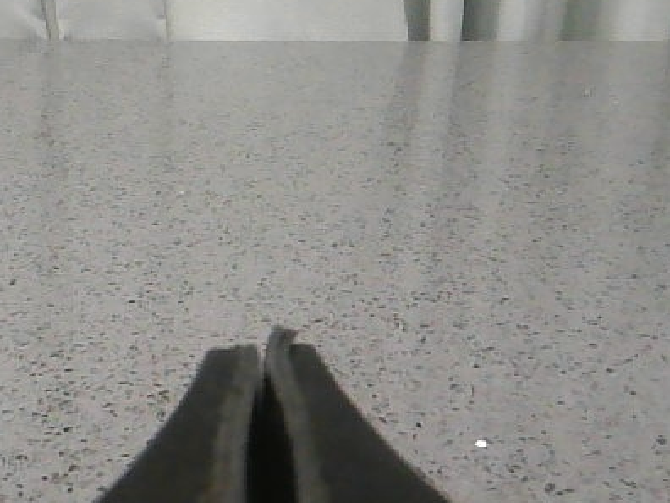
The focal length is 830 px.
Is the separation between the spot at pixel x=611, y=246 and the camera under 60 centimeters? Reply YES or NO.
YES
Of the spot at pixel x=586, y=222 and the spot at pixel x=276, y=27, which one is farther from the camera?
spot at pixel x=276, y=27
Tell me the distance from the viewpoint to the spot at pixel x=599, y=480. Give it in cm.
22.9
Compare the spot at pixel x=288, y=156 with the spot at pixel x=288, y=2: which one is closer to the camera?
spot at pixel x=288, y=156
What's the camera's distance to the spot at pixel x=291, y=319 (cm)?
29.1
